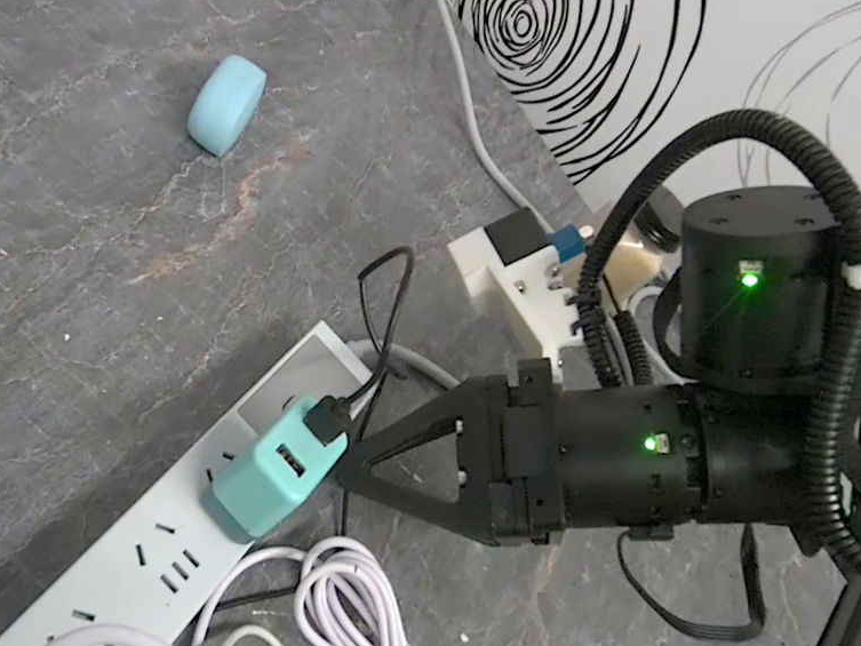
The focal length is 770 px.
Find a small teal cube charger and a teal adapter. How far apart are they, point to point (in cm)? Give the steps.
Small teal cube charger: at (225, 105), depth ≈ 41.5 cm
Teal adapter: at (271, 477), depth ≈ 26.8 cm
Gap across the image ≈ 16.9 cm
Depth gap = 41.5 - 26.8 = 14.7 cm
Straight-line distance = sqrt(gap across the image^2 + depth gap^2) = sqrt(16.9^2 + 14.7^2) = 22.4 cm
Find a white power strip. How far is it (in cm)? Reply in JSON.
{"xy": [142, 577], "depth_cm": 27.3}
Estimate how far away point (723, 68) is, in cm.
61.2
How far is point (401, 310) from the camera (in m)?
0.464
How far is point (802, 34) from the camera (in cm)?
57.1
